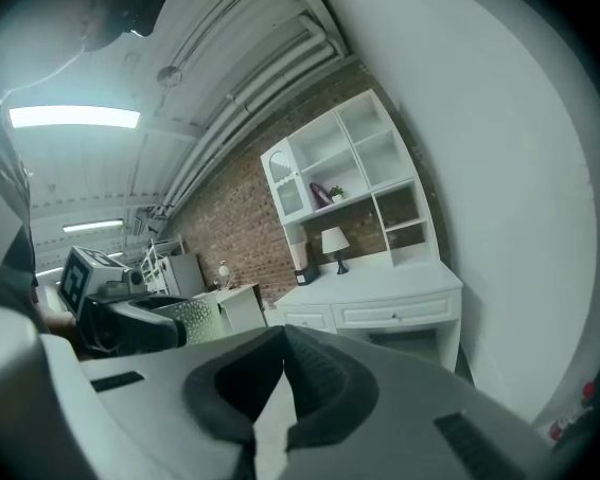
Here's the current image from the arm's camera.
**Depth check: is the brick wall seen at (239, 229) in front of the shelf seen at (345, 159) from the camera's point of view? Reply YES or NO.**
NO

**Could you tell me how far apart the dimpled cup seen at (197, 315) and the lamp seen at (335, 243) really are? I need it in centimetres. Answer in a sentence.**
Between the dimpled cup seen at (197, 315) and the lamp seen at (335, 243), the distance is 111.7 centimetres.

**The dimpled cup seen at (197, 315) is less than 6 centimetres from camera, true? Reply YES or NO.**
NO

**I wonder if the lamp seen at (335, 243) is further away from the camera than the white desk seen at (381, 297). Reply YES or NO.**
YES

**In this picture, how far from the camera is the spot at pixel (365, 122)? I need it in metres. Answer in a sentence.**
The range from the camera to the spot at pixel (365, 122) is 1.061 metres.

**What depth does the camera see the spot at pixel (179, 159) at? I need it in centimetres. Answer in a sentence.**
Relative to the camera, the spot at pixel (179, 159) sits at a depth of 202.3 centimetres.

